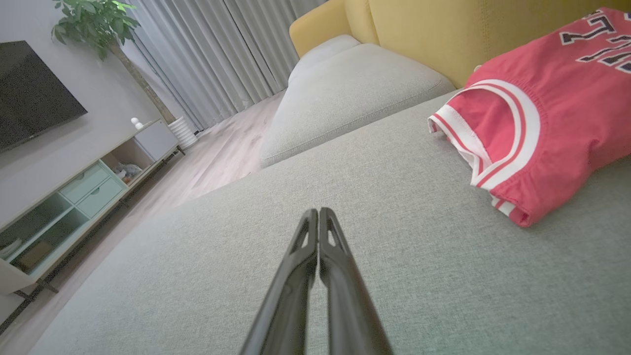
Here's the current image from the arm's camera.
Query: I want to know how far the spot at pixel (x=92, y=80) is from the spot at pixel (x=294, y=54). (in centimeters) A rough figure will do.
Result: 235
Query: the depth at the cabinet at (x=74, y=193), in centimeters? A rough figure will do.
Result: 174
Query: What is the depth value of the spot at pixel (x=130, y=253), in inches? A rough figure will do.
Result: 18
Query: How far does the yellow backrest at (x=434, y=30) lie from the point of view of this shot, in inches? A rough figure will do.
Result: 25
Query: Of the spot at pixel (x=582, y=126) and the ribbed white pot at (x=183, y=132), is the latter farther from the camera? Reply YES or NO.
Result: YES
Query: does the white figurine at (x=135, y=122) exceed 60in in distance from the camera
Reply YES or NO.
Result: YES
